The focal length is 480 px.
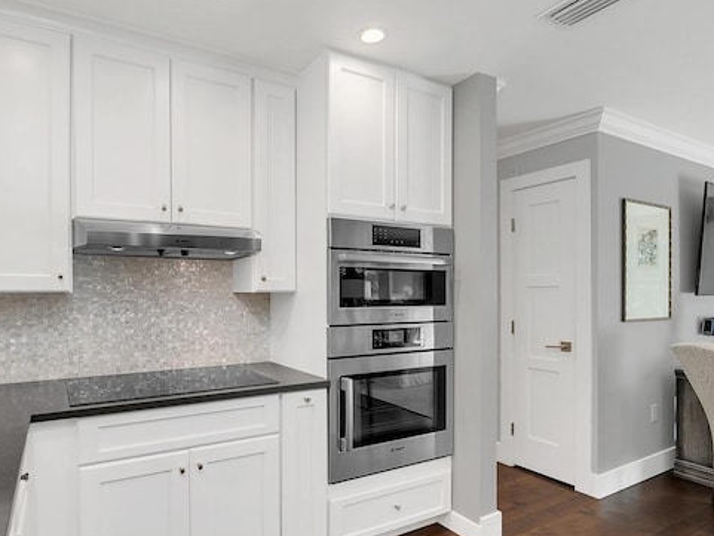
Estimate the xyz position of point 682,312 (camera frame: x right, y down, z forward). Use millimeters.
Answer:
(2510, 354, 4005)

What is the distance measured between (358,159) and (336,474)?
1526 millimetres

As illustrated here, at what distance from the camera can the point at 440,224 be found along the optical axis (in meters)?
2.69

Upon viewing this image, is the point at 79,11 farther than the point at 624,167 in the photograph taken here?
No

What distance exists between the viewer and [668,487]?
3.46 metres

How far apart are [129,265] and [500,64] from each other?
2.14 m

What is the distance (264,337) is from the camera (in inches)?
107

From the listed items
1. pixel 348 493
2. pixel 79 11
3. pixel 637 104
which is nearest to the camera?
pixel 79 11

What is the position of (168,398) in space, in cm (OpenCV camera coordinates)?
(-74, 51, 182)

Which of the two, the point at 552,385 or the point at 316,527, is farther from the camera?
the point at 552,385

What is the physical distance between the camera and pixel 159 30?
2105 mm

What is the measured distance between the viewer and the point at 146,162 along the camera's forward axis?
6.87 ft

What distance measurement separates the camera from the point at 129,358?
2276 millimetres

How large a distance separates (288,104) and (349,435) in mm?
1714

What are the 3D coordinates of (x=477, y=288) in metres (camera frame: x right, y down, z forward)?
(0.62, 0.11, 2.60)

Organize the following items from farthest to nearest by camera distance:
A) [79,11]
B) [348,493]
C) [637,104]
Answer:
[637,104], [348,493], [79,11]

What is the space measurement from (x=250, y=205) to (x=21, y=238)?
1005mm

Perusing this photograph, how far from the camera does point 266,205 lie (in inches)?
96.4

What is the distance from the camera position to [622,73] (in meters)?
2.79

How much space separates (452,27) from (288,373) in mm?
1772

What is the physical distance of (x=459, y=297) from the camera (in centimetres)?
269

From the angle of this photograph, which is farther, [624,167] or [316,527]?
[624,167]

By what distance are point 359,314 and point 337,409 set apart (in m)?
0.47
